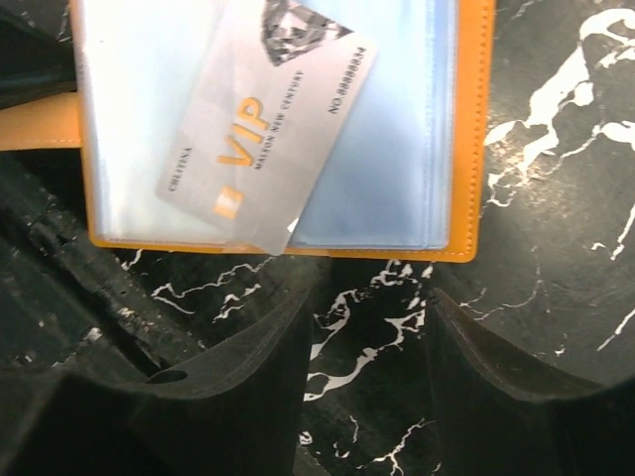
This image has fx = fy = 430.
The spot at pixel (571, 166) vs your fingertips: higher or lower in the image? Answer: Higher
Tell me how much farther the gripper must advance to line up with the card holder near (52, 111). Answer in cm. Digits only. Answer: 6.4
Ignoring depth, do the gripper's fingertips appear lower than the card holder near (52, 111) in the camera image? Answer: Yes
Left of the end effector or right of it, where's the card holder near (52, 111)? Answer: left
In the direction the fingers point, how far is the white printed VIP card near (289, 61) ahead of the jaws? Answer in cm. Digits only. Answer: 6.4
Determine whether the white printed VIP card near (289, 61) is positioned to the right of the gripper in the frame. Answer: No
